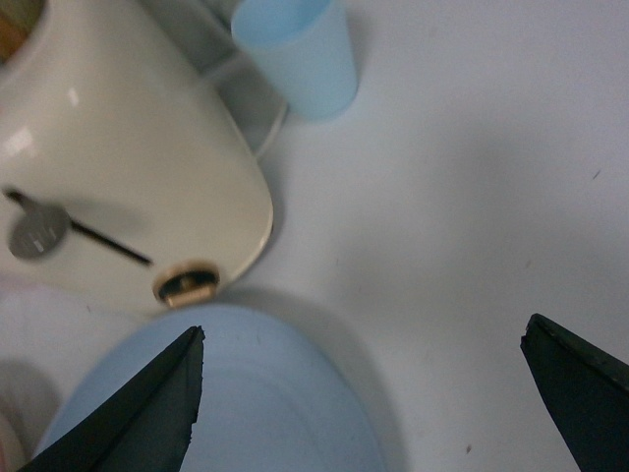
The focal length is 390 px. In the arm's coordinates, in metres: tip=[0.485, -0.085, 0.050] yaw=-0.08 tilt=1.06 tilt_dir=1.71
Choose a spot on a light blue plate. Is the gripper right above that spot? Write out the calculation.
Light blue plate: at (278, 410)
Going straight down, the gripper lands at: (415, 392)
Gap right in the picture ≈ -0.078 m
Gap up in the picture ≈ -0.008 m
Picture right, in the arm's axes = (cos(yaw), sin(yaw)) = (cos(-0.08), sin(-0.08)) = (0.997, -0.080)
Picture up, in the arm's axes = (-sin(yaw), cos(yaw)) = (0.080, 0.997)
Move = gap right × picture right + gap up × picture up = -0.078 × (0.997, -0.080) + (-0.008) × (0.080, 0.997) = (-0.078, -0.002) m
New position = tip + move = (0.485, -0.085) + (-0.078, -0.002) = (0.407, -0.087) m
Length of the move = √((-0.078)² + (-0.002)²) = 0.078 m
Lined up (within 0.02 m)? 0.078 ≥ 0.02, so no
